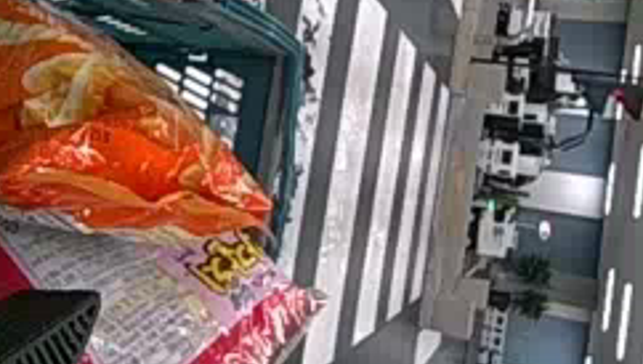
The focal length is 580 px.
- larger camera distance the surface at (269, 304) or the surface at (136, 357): The surface at (269, 304)
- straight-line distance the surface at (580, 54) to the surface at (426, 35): 405.2 inches
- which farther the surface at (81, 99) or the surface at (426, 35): The surface at (426, 35)
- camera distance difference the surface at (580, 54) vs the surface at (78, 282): 522.0 inches
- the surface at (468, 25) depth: 249.7 inches
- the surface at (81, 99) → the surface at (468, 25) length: 260.8 inches
